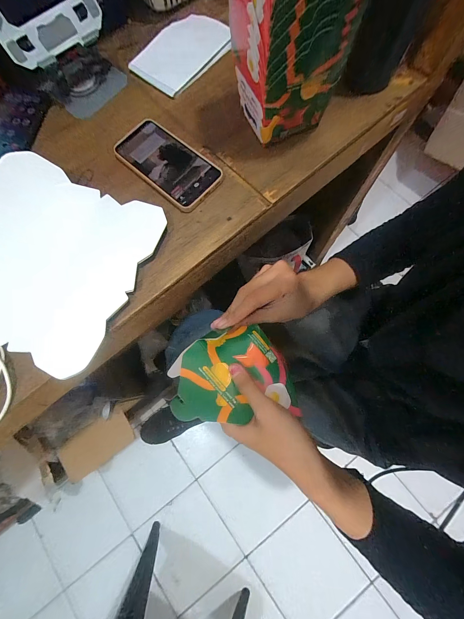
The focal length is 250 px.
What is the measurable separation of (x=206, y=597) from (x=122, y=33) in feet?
5.025

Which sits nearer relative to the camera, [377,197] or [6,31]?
[6,31]

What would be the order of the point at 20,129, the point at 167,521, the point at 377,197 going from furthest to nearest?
the point at 377,197
the point at 167,521
the point at 20,129

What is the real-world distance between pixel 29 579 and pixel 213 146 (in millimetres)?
1454

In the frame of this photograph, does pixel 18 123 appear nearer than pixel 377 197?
Yes

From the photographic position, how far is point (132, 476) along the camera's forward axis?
3.131 feet

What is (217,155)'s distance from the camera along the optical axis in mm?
374

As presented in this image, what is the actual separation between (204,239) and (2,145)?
357mm

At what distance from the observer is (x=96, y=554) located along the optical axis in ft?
2.876

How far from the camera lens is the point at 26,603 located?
0.831m

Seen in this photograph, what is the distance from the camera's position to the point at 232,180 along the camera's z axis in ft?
1.179

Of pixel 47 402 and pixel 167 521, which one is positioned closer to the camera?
pixel 47 402

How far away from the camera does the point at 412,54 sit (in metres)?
0.346

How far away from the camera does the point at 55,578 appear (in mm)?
855

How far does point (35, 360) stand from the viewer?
295 millimetres

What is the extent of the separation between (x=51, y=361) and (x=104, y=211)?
215 mm

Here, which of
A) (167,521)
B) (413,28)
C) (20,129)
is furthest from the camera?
(167,521)

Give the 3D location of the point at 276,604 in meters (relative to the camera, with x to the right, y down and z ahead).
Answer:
(0.145, 0.978, 0.832)

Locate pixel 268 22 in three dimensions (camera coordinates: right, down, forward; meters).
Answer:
(0.032, -0.257, 0.231)

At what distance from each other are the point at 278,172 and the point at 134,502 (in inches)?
45.53

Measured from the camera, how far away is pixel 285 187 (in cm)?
35.0

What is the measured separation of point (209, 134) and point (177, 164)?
0.073 metres

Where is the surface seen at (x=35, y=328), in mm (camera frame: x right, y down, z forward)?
(-252, 24, 315)
